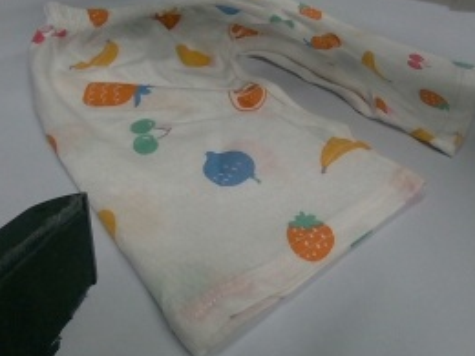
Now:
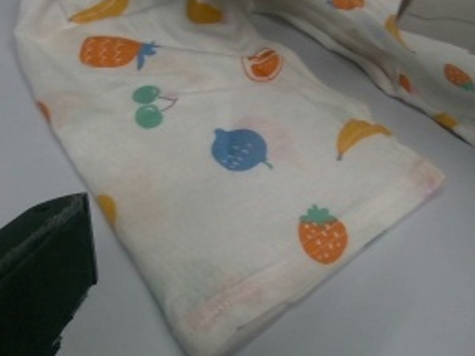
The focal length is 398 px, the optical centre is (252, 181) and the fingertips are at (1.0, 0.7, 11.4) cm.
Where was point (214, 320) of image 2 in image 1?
[208, 311]
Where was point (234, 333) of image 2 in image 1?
[227, 321]
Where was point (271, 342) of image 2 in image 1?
[264, 333]
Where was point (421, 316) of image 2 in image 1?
[411, 308]
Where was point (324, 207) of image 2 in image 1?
[310, 213]
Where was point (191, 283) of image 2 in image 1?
[186, 282]
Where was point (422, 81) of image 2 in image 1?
[398, 103]
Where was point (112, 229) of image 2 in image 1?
[112, 238]
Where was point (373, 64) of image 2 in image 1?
[351, 92]
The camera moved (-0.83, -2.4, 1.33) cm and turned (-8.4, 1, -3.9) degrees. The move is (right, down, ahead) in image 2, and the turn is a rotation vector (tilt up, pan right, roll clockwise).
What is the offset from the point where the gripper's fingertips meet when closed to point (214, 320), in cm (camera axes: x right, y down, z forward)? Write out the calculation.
In image 1: (208, 311)
Lens distortion: small
Without the rotation = (208, 311) rotated by (8.4, -1, 3.9) degrees = (196, 246)
Disparity in y = 246 - 320 = -74 px
Pixels from centre = 246 - 181 = 65 px
Depth = (focal length * move down - pixels from centre * move ahead) / disparity = (398 * (-2.4) - 65 * 1.33) / (-74) = (-955.2 - 86.45) / (-74) = -1041.65 / (-74) = 14.1 cm
Right of the camera = (x - centre x) * depth / focal length = (214 - 252) * 14.1 / 398 = -1.3 cm
Down from the camera = (y - centre y) * depth / focal length = (320 - 181) * 14.1 / 398 = 4.9 cm
Offset = (right, down, depth) - fingertips = (-1.3, 4.9, 14.1) - (1.0, 0.7, 11.4) = (-2.3, 4.2, 2.7) cm
Is that point where the fingertips would close? no
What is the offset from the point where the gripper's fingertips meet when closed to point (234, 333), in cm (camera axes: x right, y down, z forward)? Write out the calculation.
In image 1: (227, 321)
Lens distortion: small
Without the rotation = (227, 321) rotated by (8.4, -1, 3.9) degrees = (214, 256)
Disparity in y = 256 - 333 = -77 px
Pixels from centre = 256 - 181 = 75 px
Depth = (focal length * move down - pixels from centre * move ahead) / disparity = (398 * (-2.4) - 75 * 1.33) / (-77) = (-955.2 - 99.75) / (-77) = -1054.95 / (-77) = 13.7 cm
Right of the camera = (x - centre x) * depth / focal length = (234 - 252) * 13.7 / 398 = -0.6 cm
Down from the camera = (y - centre y) * depth / focal length = (333 - 181) * 13.7 / 398 = 5.2 cm
Offset = (right, down, depth) - fingertips = (-0.6, 5.2, 13.7) - (1.0, 0.7, 11.4) = (-1.6, 4.5, 2.3) cm
Is that point where the fingertips would close? no
